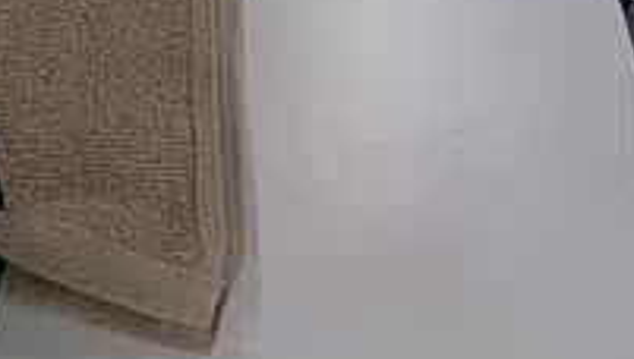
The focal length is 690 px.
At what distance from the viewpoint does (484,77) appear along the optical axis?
330 mm

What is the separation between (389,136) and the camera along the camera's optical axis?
0.963 ft

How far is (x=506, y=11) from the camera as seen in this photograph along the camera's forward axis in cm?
35.4

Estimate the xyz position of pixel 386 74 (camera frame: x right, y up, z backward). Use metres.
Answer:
(0.029, 0.045, -0.306)

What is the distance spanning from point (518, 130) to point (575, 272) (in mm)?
68

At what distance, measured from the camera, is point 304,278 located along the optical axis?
0.251m

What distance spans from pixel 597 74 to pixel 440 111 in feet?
0.341

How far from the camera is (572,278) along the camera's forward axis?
30.5 cm

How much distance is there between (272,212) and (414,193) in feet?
0.211

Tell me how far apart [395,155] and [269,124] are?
0.183ft

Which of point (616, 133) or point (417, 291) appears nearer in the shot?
point (417, 291)

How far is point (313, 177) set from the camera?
27.0cm

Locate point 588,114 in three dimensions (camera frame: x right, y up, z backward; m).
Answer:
(0.129, 0.030, -0.350)

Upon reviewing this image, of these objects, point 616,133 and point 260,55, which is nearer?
point 260,55

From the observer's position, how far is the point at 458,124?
1.026 ft

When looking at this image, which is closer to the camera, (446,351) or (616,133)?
(446,351)

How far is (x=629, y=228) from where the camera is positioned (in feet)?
1.084

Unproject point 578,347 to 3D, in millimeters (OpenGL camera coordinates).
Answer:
(107, -70, -292)

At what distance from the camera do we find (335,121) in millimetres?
285

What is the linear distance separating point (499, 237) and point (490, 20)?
0.113 m

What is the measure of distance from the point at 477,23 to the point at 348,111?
0.311ft
